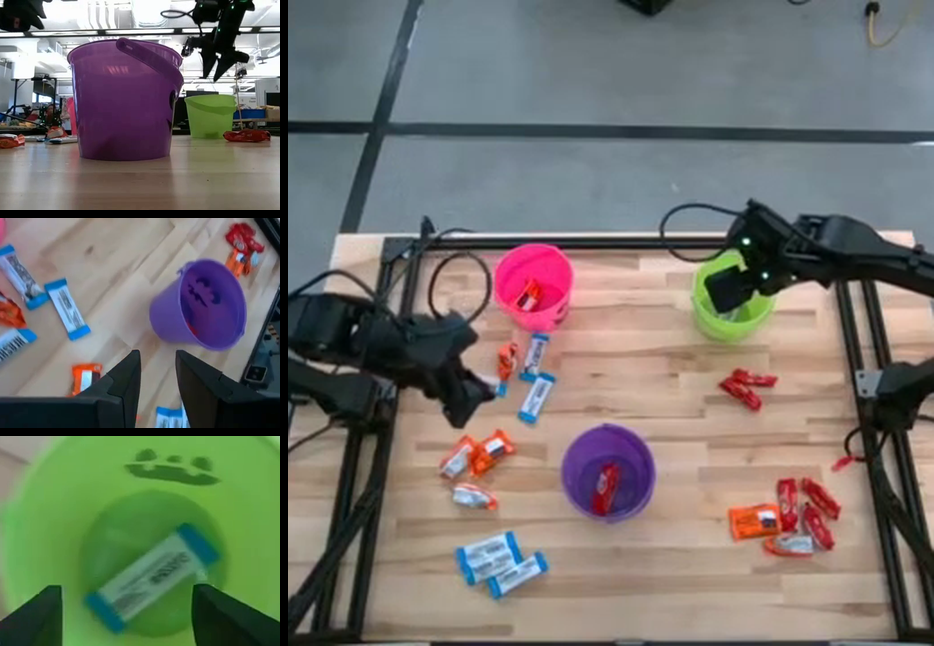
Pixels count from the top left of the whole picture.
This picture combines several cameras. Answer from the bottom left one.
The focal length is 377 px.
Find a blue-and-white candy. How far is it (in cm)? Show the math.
Position in the image: (151, 577)
Endpoints: (100, 619), (206, 541)
Span in pixels = √((206 - 100)² + (619 - 541)²) = 132 px
Actual span ≈ 9.3 cm
Depth = focal length × actual span / span in pixels = 377 × 9.3 / 132 = 26.6 cm
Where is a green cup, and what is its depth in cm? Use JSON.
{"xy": [265, 532], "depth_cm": 20.2}
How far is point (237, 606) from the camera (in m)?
0.090
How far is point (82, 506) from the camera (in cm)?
25.7
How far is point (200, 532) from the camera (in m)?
0.267
